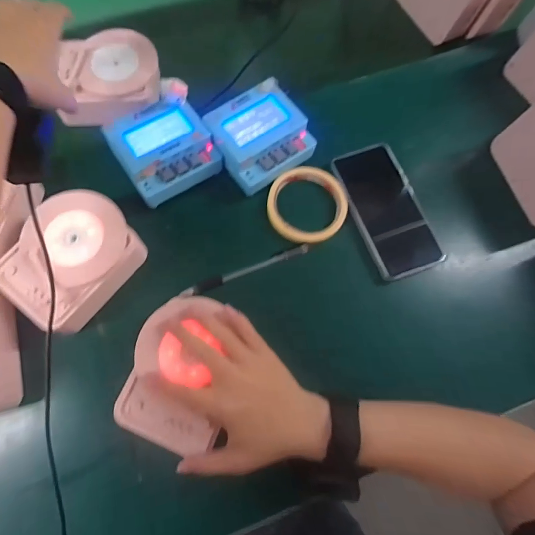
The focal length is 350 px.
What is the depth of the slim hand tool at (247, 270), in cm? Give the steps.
Edges: (180, 296), (308, 244)
Actual size parallel to the image plane ≈ 15.8 cm
Size in pixels = √((308 − 180)² + (296 − 244)²) = 138 px
Distance from the camera = focal length × actual size / size in pixels = 350 × 15.8 / 138 = 40.1 cm
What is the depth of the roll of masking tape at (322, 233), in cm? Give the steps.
Edges: (267, 205), (348, 205)
Actual size parallel to the image plane ≈ 9.8 cm
Size in pixels = 348 − 267 = 81 px
Distance from the camera = focal length × actual size / size in pixels = 350 × 9.8 / 81 = 42.3 cm
